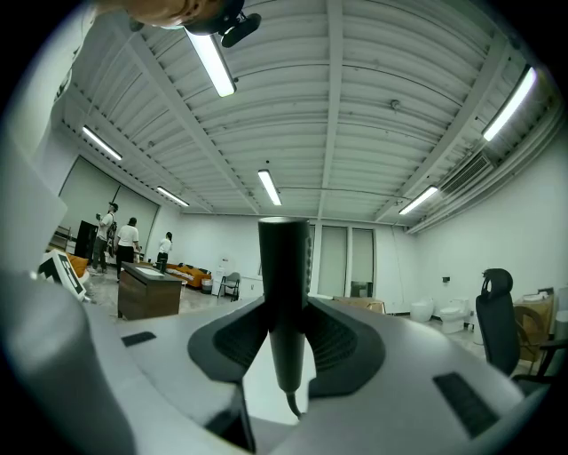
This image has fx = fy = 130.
Q1. Camera distance of the spot at (201,188)? In meters, please.
A1. ~3.47 m

Q2. Find the depth of the spot at (363,195). In meters, please.
A2. ~2.95 m

Q3. The spot at (340,151) vs the spot at (181,275), which is nearer the lens?
A3. the spot at (340,151)

Q4. distance from camera to the spot at (258,178)? In meters, please.
A4. ~2.91 m

Q5. What is the true 3D distance from the spot at (390,304) to the spot at (181,275)? In meters, please.
A5. ~6.43 m

